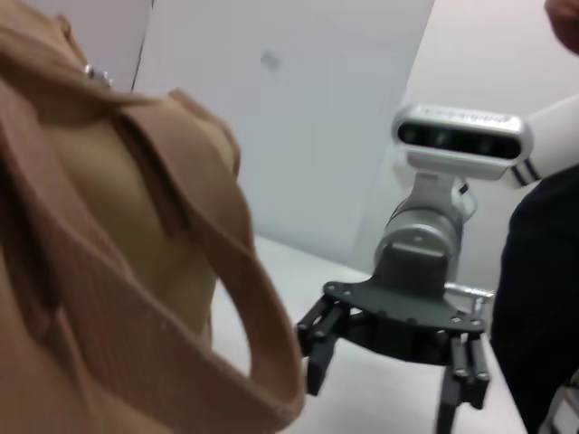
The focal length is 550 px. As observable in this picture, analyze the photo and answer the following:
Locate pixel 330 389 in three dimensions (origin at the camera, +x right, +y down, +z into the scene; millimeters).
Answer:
(41, 149, 483)

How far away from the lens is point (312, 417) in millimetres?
429

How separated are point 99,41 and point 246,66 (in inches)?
8.75

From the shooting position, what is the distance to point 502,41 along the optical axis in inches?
68.15

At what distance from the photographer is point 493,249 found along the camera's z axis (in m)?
1.80

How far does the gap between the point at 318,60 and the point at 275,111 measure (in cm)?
10.4

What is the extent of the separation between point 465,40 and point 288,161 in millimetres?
1129

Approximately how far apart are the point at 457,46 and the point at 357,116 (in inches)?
42.15

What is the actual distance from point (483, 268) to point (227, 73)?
125.7cm

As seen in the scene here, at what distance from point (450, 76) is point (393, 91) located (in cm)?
104.3

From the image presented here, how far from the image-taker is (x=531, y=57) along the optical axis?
1.72m

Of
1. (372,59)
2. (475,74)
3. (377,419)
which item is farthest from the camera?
(475,74)

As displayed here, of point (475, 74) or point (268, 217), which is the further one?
point (475, 74)

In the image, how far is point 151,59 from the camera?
2.977 feet

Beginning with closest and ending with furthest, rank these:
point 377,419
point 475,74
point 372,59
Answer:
point 377,419
point 372,59
point 475,74

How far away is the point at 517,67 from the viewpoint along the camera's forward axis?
173.7 cm

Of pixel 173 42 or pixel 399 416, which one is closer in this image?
pixel 399 416

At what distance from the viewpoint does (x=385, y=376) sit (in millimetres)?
541

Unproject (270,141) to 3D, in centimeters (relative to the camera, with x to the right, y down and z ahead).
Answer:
(-2.2, -12.7, 89.2)

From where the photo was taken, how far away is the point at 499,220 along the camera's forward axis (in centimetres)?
177.3

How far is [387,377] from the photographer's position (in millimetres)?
540

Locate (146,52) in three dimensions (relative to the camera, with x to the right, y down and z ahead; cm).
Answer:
(-22.4, -27.3, 90.7)

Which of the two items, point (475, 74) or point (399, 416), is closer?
point (399, 416)
